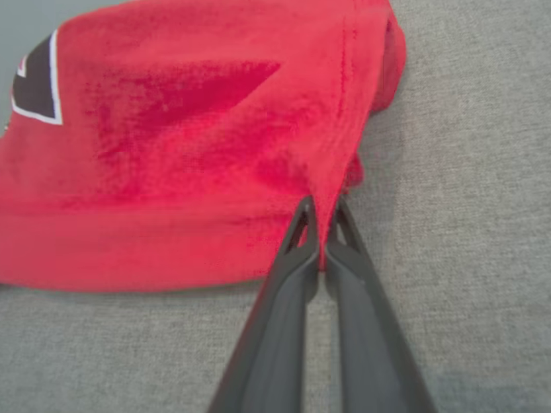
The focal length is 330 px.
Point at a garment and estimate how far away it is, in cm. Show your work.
Pixel: (184, 159)
Endpoints: (96, 11), (174, 289)
Size in pixels = sqrt((174 - 96)^2 + (289 - 11)^2) = 289 px
Actual size: about 12.0 cm
Distance = focal length * actual size / size in pixels = 330 * 12.0 / 289 = 13.7 cm
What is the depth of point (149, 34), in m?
0.139
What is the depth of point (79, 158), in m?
0.147
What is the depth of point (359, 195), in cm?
14.3
